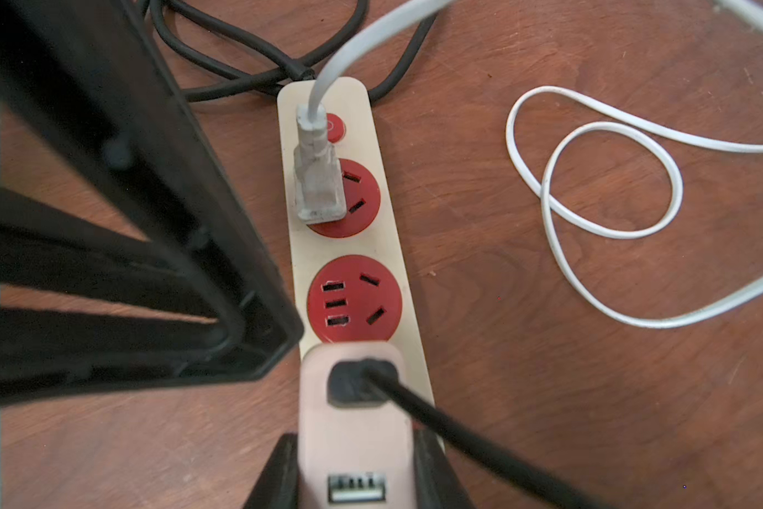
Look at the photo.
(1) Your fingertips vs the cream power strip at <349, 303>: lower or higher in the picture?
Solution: lower
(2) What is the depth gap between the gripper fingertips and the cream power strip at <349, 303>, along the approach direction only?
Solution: 2in
